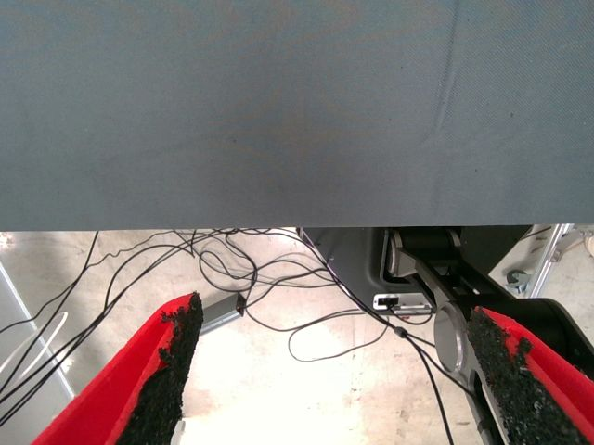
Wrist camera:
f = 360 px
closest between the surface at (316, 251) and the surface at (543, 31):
The surface at (543, 31)
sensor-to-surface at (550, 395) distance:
65 mm
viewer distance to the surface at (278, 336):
1610 mm
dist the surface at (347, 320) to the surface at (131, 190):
1427 mm
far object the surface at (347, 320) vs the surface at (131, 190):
The surface at (347, 320)
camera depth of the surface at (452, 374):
563 mm
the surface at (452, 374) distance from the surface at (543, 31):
510 mm
